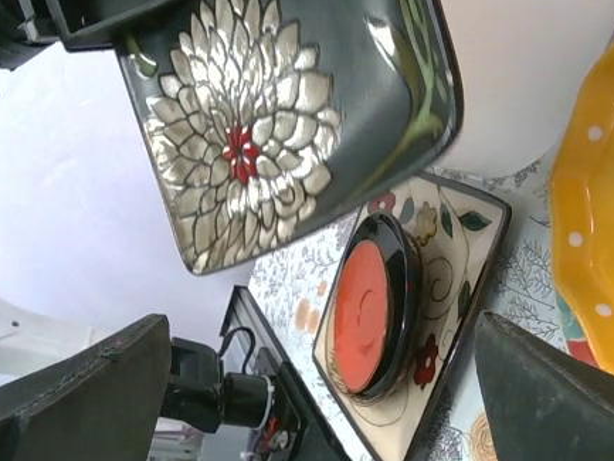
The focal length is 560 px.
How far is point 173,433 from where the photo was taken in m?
0.947

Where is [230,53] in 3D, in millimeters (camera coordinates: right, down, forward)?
(-34, -78, 251)

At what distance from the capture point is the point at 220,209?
0.271 meters

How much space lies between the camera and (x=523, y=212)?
357mm

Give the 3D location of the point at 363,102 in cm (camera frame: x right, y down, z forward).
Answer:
(1.9, -4.3, 18.9)

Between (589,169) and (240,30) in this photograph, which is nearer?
(240,30)

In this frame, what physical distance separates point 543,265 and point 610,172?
0.083m

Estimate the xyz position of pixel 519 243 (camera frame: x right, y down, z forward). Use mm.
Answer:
(137, 8, 353)

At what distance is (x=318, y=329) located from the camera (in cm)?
56.0

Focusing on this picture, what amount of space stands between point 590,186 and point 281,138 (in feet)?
0.515

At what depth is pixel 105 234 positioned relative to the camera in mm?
881

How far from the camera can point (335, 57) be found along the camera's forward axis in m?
0.198

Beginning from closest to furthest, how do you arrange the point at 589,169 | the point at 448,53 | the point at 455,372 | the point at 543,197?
the point at 448,53 < the point at 589,169 < the point at 543,197 < the point at 455,372

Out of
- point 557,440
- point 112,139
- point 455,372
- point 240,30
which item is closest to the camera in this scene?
point 557,440

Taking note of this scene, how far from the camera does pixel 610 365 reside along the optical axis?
0.744 ft

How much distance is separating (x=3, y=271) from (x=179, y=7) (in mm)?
730

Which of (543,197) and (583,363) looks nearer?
(583,363)

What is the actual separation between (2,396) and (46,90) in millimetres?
814

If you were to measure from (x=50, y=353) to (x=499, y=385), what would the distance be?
1.727ft

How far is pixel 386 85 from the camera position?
0.584ft

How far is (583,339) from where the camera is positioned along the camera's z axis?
9.90 inches

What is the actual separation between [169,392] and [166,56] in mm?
406

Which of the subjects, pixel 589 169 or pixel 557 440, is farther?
pixel 589 169
